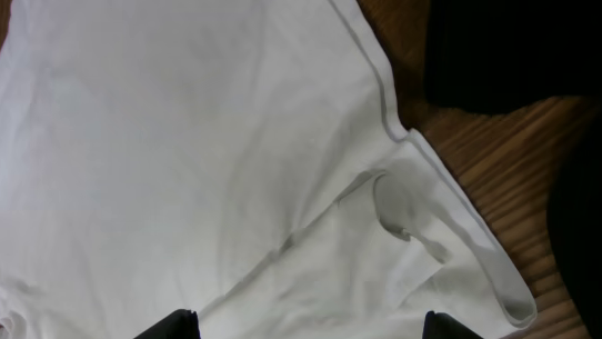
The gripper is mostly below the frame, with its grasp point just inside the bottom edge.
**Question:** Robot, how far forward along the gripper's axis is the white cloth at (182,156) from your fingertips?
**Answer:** Roughly 14.9 cm

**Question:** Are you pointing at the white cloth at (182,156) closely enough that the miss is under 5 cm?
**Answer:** Nope

